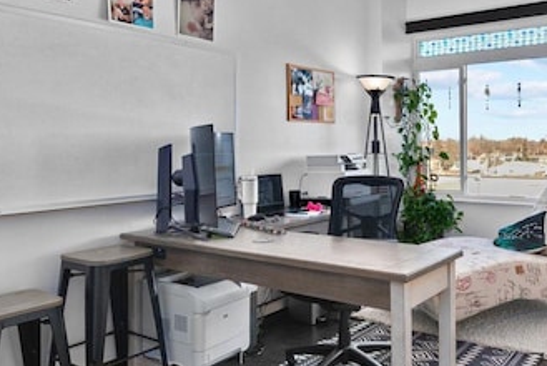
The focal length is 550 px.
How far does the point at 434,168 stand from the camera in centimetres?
528

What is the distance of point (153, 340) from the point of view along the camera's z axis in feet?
9.60

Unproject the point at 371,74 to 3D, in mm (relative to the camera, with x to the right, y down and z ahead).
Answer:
(887, -983, 4838)

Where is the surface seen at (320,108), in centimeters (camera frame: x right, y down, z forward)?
(38, -60, 442)

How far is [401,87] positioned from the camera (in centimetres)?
510

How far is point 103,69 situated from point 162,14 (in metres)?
0.53

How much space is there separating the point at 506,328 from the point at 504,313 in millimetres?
282

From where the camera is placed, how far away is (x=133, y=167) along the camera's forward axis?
10.3 feet

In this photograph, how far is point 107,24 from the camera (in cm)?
294

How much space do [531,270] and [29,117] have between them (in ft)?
9.64

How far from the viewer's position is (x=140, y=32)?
121 inches

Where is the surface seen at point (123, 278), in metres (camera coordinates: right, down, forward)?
(-0.74, 0.48, 3.03)

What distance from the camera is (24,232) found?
2.72m

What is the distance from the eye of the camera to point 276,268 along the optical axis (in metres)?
2.39

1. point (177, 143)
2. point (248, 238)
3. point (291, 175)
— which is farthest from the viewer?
point (291, 175)

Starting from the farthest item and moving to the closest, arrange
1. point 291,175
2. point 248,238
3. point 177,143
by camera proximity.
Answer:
point 291,175
point 177,143
point 248,238

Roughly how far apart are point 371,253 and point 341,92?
8.65ft

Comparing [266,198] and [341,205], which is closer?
[341,205]

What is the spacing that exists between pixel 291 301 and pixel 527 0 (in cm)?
326

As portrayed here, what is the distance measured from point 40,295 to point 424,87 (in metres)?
3.71

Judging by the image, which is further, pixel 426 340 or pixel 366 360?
pixel 426 340

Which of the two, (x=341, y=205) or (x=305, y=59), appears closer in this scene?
(x=341, y=205)

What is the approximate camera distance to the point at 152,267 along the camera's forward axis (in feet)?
9.37
